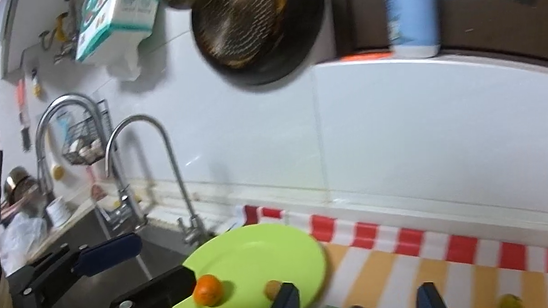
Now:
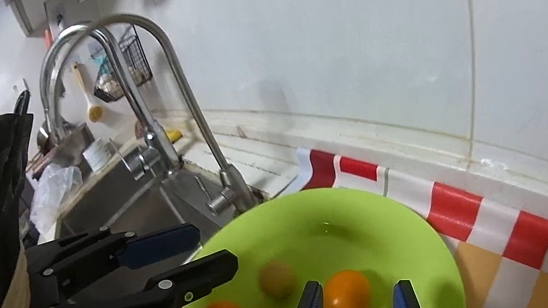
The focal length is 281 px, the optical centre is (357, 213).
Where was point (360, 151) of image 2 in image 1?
[272, 203]
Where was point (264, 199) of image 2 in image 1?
[215, 236]
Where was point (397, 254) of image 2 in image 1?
[292, 249]
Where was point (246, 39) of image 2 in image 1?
[204, 135]
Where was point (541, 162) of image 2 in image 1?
[364, 195]
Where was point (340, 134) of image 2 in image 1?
[260, 194]
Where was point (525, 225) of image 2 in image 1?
[360, 228]
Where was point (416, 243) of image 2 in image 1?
[301, 243]
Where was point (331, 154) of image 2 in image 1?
[256, 207]
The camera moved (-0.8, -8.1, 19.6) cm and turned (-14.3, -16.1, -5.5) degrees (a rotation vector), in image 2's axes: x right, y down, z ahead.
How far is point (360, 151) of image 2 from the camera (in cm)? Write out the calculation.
Match in image 1: (272, 203)
Lens distortion: small
With the camera's turn undone = (272, 203) rotated by (14.3, 16.1, 5.5) degrees = (357, 128)
Shift in y = 128 − 151 = -23 px
Pixels from centre = 128 − 213 = -85 px
Depth = (focal length × move down − pixels from centre × move ahead) ÷ shift = (281 × (-8.1) − (-85) × 19.6) ÷ (-23) = (-2276.1 − (-1666)) ÷ (-23) = -610.1 ÷ (-23) = 26.5 cm
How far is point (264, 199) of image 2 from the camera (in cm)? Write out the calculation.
Match in image 1: (215, 236)
Lens distortion: too large to triangulate
Depth ≈ 31.0 cm
